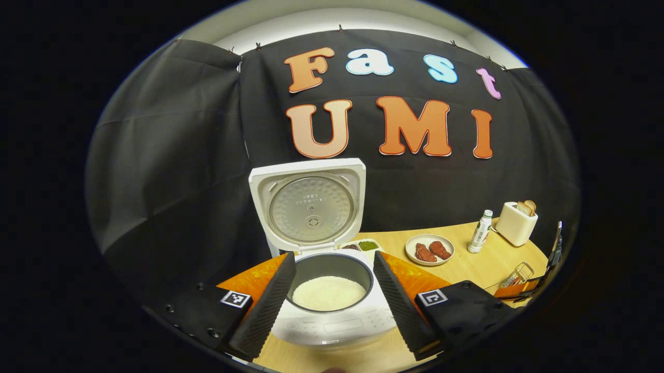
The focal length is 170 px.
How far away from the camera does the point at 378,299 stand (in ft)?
0.80

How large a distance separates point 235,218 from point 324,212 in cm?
63.0

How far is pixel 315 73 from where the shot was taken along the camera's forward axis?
66.5 cm

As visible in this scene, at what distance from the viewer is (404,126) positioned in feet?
2.10

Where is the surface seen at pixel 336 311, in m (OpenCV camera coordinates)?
(0.011, 0.256, 0.225)

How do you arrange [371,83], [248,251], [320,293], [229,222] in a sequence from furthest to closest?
[248,251], [229,222], [371,83], [320,293]

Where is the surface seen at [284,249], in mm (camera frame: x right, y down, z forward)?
(-125, 184, 402)

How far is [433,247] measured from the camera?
1.786ft

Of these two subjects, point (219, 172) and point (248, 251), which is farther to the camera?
point (248, 251)

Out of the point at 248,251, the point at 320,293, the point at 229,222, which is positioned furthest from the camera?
the point at 248,251

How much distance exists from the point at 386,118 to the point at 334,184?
1.692ft

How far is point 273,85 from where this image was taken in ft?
2.42

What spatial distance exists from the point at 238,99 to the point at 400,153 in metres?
0.98

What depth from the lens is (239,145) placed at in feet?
2.68

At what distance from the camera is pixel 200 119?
0.51 m

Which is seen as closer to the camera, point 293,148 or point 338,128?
point 338,128

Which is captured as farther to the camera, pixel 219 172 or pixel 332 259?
pixel 219 172

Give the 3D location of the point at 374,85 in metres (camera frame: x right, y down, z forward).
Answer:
(0.203, -0.548, 0.616)

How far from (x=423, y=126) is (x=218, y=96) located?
1.04 metres

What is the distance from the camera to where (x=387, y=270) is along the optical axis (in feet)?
0.34

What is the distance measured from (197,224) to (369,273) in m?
0.68

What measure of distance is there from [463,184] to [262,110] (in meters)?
1.17

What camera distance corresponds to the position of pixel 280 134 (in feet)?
2.77
